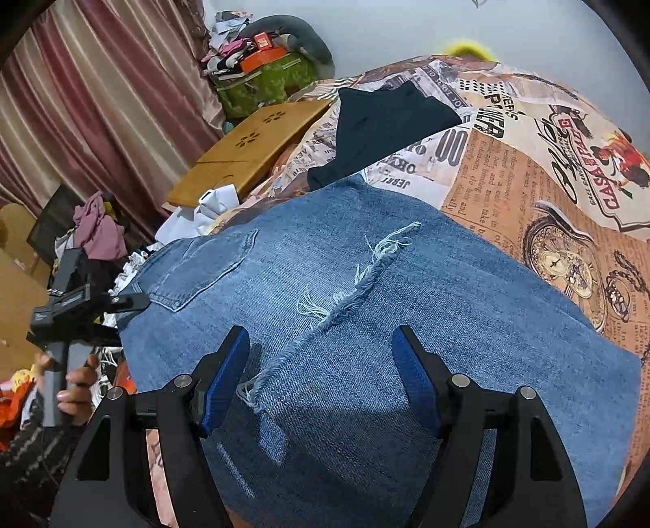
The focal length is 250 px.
* **camera depth of the wooden lap tray at pixel (252, 150):** 23.4 inches.
* **estimated depth of the black garment at pixel (386, 126):** 15.2 inches.
* **viewer distance to point (442, 282):** 5.3 inches.
* **point (510, 321) depth (from camera):** 4.3 inches.
* **lens-to-point (343, 115) distance:** 17.7 inches.
* **closest to lens, point (460, 190) or point (296, 345):** Point (296, 345).
* **closer to camera (point (175, 193) vs point (273, 195)):** Point (273, 195).
